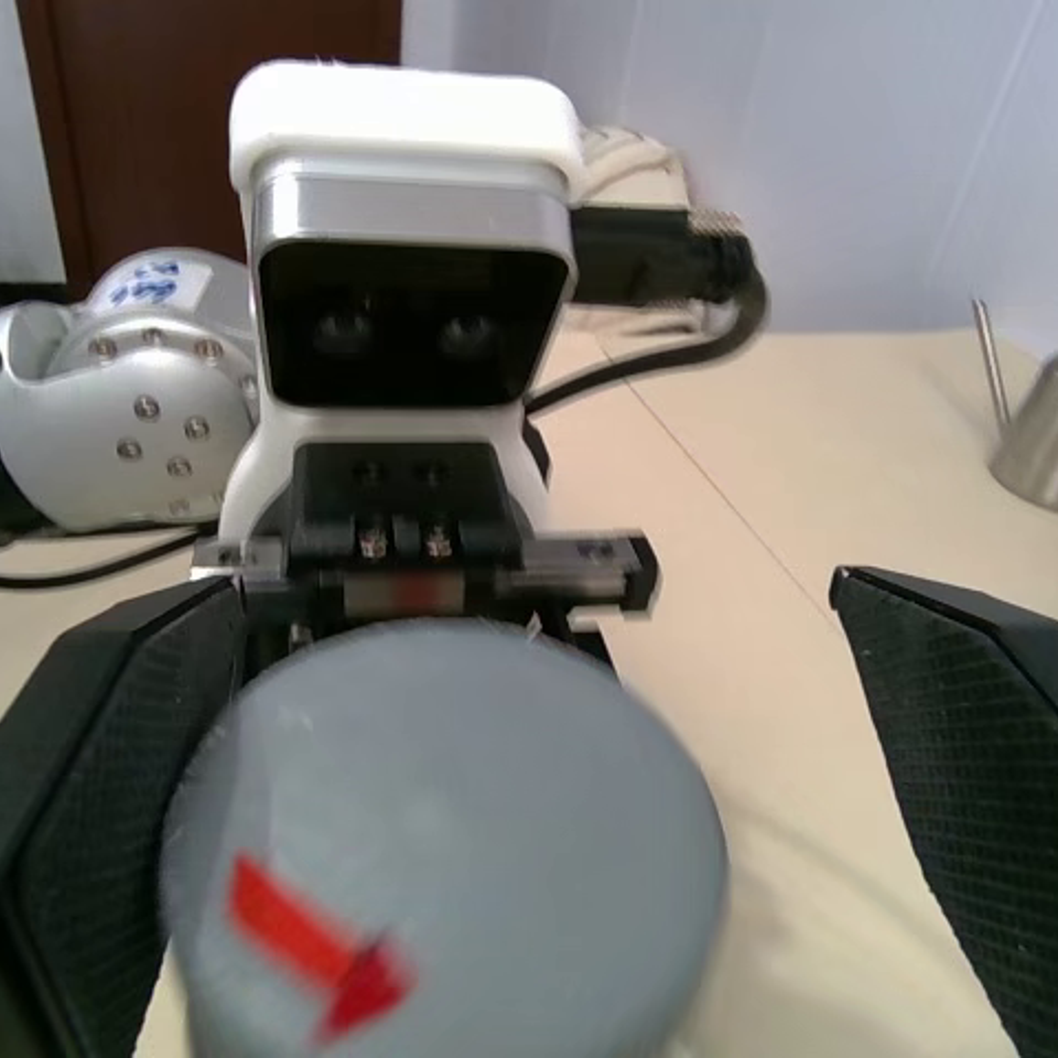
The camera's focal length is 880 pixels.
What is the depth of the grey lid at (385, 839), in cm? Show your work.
Physical size ≈ 4.7 cm
Edges: (168, 839), (721, 839)
Size in the image = 721 − 168 = 553 px
Depth = focal length × physical size ÷ size in the image = 880 × 4.7 ÷ 553 = 7.5 cm
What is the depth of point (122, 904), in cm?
6.6
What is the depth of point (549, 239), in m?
0.112
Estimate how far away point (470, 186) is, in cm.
11.0
